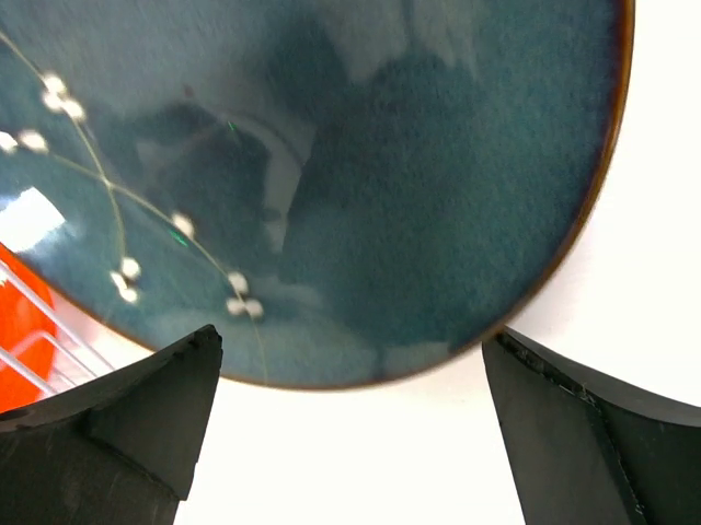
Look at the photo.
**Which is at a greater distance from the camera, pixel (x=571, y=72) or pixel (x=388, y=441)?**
pixel (x=388, y=441)

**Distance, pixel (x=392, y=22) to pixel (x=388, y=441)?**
roughly 0.234 meters

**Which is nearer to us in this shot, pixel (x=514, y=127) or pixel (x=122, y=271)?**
pixel (x=514, y=127)

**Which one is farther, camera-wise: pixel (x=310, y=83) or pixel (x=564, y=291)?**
pixel (x=564, y=291)

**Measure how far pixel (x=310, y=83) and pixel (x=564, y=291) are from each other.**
roughly 0.123 meters

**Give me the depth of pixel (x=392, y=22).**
roughly 0.105 meters

